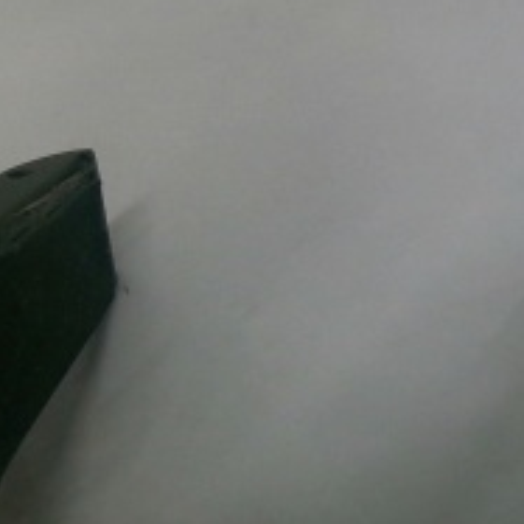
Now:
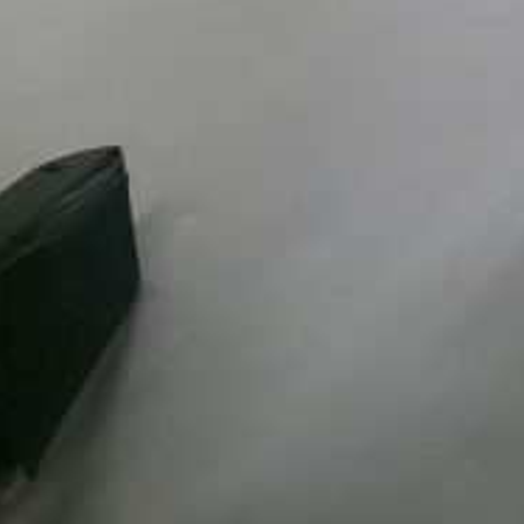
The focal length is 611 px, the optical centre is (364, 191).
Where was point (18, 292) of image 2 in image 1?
on the gripper
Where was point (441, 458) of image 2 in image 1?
out of view
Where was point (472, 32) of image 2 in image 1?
[427, 71]
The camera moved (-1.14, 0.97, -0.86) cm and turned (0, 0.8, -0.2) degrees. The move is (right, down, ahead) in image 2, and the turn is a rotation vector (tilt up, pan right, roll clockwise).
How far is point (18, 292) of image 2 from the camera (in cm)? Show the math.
Same point in image 1: it moves with the camera, so can't triangulate
Estimated depth ≈ 6.1 cm
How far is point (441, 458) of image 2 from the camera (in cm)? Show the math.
Same point in image 1: out of view, so can't triangulate
Estimated depth ≈ 9.2 cm
